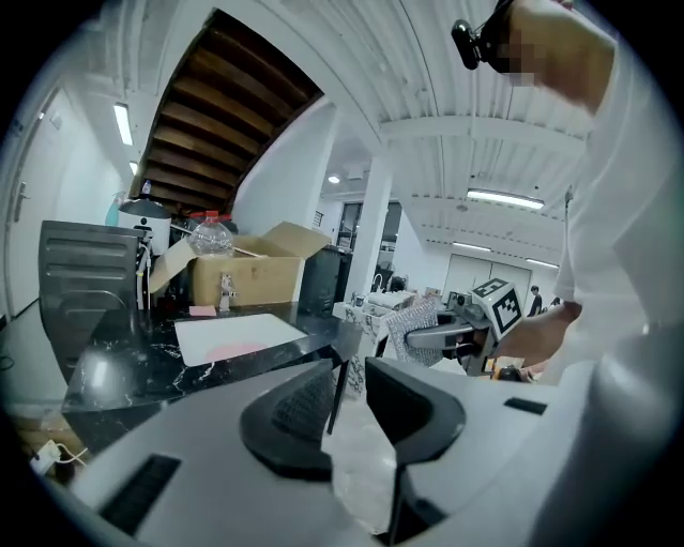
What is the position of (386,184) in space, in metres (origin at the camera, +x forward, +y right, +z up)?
(1.828, 0.554, 1.109)

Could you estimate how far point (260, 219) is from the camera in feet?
5.336

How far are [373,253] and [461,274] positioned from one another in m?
4.800

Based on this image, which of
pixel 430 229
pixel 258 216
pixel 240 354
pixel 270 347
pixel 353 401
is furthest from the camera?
pixel 430 229

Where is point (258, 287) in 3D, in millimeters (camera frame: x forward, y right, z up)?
(798, -440, -72)

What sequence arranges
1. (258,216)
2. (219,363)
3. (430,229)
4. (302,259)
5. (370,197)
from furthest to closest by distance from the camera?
(430,229)
(370,197)
(258,216)
(302,259)
(219,363)

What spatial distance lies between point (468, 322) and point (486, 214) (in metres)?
4.081

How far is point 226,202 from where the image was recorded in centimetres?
198.7

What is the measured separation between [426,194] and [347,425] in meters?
3.760

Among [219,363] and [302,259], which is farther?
[302,259]

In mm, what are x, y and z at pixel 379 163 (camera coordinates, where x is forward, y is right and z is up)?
(1835, 478, 1432)

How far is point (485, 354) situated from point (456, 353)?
49 mm

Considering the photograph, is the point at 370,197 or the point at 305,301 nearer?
the point at 305,301

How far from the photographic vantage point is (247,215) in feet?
5.982

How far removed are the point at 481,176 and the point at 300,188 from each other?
8.405 ft

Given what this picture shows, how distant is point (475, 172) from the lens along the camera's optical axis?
174.4cm

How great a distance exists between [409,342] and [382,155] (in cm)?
231.2

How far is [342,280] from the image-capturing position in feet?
6.779

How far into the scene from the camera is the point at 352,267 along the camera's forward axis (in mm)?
1966

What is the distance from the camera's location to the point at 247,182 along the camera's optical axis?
196.2 cm

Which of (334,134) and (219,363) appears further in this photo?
(334,134)

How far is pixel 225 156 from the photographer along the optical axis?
1406 millimetres

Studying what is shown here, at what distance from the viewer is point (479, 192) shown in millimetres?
1663
